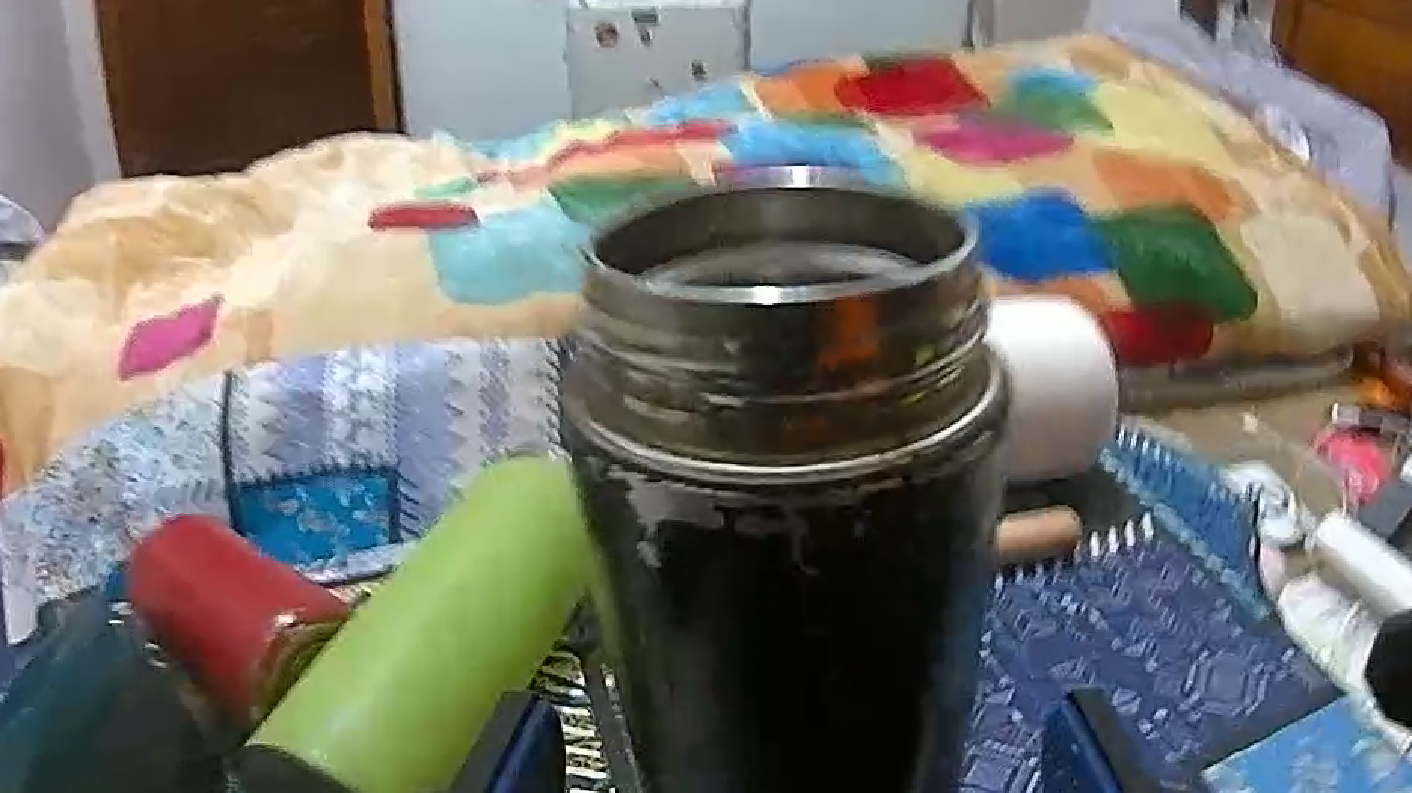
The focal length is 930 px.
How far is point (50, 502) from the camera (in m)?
0.492
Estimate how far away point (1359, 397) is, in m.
0.894
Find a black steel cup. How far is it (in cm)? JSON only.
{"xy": [785, 394], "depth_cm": 10.6}
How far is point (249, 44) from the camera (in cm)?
209.3
